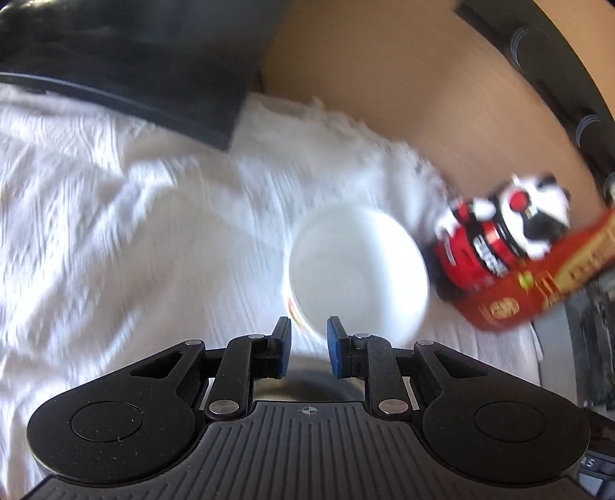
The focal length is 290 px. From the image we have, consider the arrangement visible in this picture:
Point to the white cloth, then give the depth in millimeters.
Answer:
(115, 215), 209 millimeters

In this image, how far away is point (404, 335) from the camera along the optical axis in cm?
24.9

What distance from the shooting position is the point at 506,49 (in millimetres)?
198

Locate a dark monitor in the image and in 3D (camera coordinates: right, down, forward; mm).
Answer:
(127, 58), at (-165, -178, 177)

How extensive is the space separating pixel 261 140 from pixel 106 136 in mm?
167

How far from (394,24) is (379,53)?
0.042 metres

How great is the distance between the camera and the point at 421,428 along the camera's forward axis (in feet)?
0.171

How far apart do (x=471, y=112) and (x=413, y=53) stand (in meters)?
0.107

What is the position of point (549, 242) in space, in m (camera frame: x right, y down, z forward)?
(0.280, -0.014, 0.248)

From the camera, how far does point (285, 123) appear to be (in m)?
0.290

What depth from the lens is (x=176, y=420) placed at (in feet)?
0.170

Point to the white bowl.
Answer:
[358, 269]

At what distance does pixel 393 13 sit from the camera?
220 mm

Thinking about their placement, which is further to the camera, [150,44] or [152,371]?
[150,44]

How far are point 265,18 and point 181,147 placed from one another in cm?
15.0

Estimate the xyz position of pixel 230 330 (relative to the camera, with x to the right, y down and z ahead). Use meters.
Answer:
(-0.074, 0.072, 0.262)

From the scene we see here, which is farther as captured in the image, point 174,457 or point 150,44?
point 150,44

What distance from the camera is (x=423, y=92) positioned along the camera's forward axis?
29.1 centimetres

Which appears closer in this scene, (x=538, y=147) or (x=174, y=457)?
(x=174, y=457)

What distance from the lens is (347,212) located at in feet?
0.907
